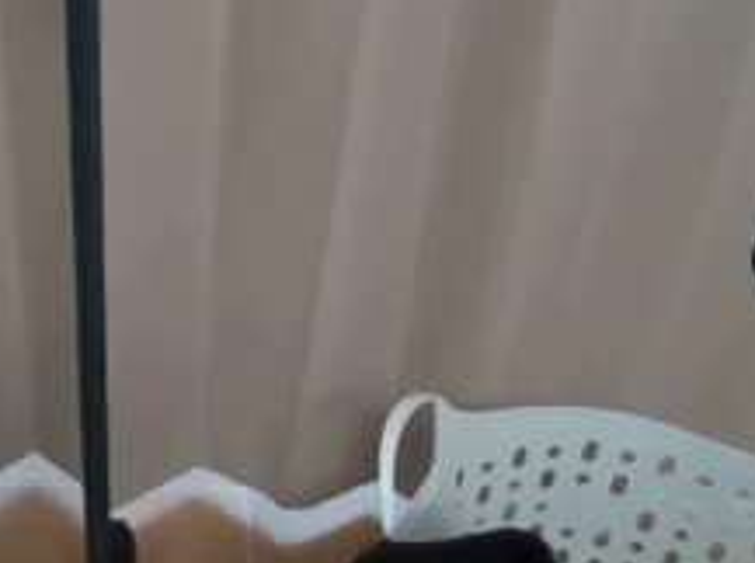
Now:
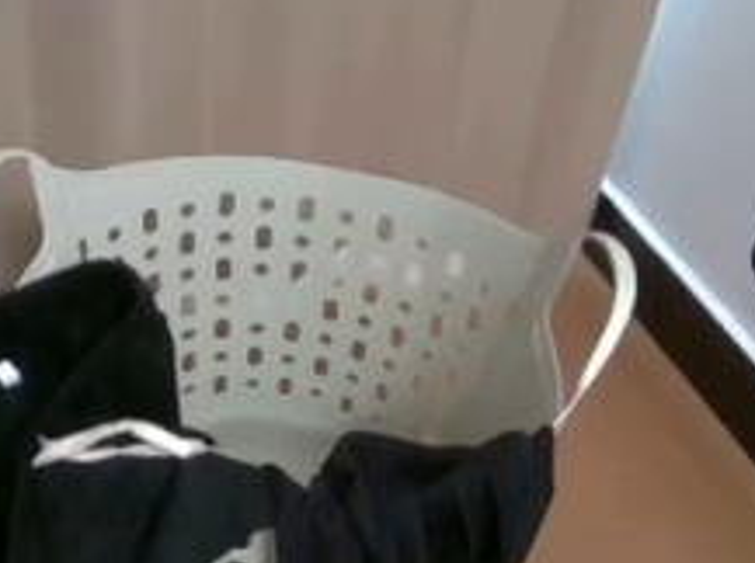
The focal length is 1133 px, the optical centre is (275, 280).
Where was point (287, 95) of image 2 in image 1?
[643, 338]
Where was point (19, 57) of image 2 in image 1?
[411, 276]
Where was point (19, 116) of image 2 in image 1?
[398, 324]
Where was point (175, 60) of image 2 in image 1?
[551, 299]
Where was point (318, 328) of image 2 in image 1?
out of view
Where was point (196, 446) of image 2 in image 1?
out of view
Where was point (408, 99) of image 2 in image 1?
out of view
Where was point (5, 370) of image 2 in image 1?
out of view
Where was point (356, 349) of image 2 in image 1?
out of view
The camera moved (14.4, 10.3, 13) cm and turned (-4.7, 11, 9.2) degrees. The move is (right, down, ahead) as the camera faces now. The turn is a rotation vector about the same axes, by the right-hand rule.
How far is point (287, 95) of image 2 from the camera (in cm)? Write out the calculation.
In image 1: (643, 338)
Lens distortion: small
With the camera's turn undone = (643, 338) rotated by (4.7, -11, -9.2) degrees = (412, 204)
Disparity in x = 412 - 287 = 125 px
Pixels from centre = 412 - 275 = 137 px
Depth = (focal length * move right - pixels from centre * move ahead) / disparity = (1133 * 14.4 - 137 * 13) / 125 = (16315.2 - 1781) / 125 = 14534.2 / 125 = 116.3 cm
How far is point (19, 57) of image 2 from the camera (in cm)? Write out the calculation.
In image 1: (411, 276)
Lens distortion: small
With the camera's turn undone = (411, 276) rotated by (4.7, -11, -9.2) degrees = (184, 179)
Disparity in x = 184 - 19 = 165 px
Pixels from centre = 184 - 275 = -91 px
Depth = (focal length * move right - pixels from centre * move ahead) / disparity = (1133 * 14.4 - (-91) * 13) / 165 = (16315.2 - (-1183)) / 165 = 17498.2 / 165 = 106.0 cm
